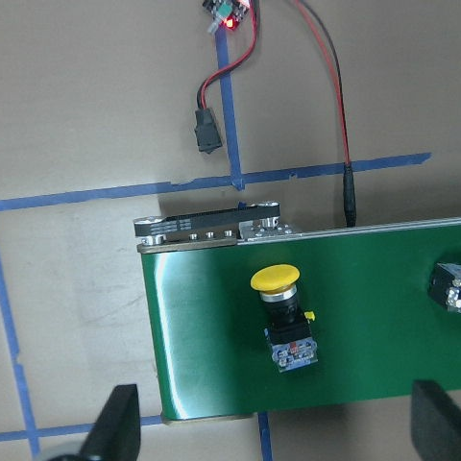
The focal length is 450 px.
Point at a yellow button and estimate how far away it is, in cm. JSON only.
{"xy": [274, 278], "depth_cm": 35.4}
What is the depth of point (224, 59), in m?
0.401
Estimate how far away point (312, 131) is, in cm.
41.6
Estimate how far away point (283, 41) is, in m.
0.400
